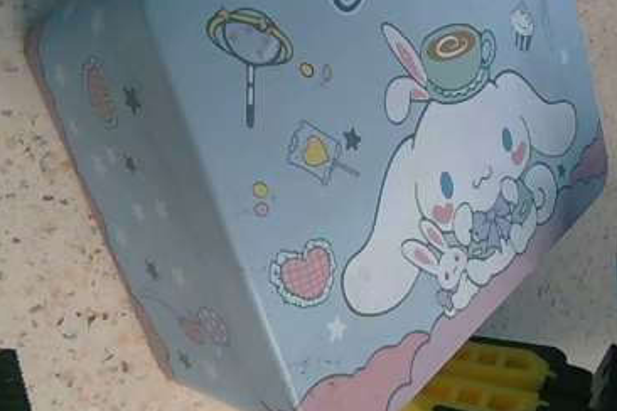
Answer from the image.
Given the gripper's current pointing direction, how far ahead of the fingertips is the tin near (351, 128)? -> Approximately 0.080m
